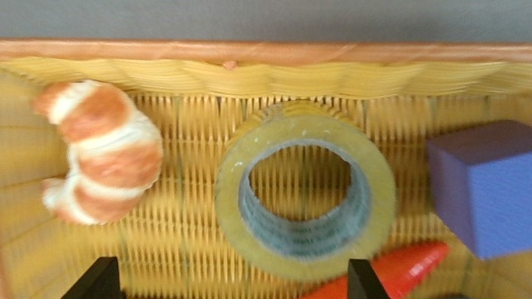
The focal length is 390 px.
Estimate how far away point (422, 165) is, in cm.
27.9
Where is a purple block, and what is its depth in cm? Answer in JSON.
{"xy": [502, 176], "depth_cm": 21.6}
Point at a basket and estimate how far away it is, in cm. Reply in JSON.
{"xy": [407, 93], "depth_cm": 26.0}
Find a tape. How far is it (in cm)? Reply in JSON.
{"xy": [309, 250], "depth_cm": 25.9}
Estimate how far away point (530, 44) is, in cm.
20.4
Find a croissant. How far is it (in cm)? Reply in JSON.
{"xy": [115, 145], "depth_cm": 23.6}
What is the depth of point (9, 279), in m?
0.256
